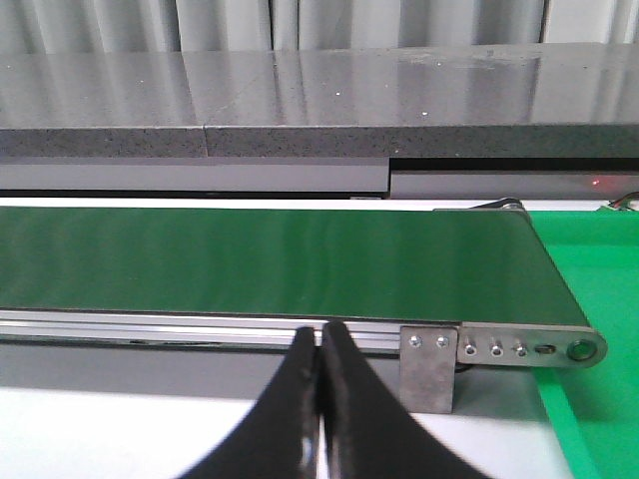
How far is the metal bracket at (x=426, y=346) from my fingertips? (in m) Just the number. 0.193
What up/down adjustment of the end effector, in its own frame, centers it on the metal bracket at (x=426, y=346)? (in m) 0.099 down
